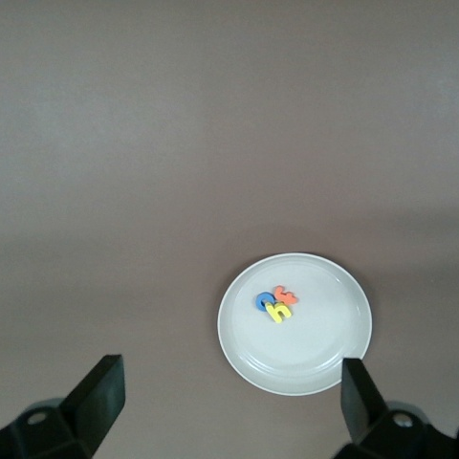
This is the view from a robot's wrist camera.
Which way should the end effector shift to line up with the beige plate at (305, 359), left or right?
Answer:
Should be right.
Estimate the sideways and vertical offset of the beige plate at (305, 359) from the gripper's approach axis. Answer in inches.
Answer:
It's 3.0 in to the right and 6.1 in down in the gripper's frame.
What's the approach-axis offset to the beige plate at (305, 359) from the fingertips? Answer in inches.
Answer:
I'd say 12.9 in.
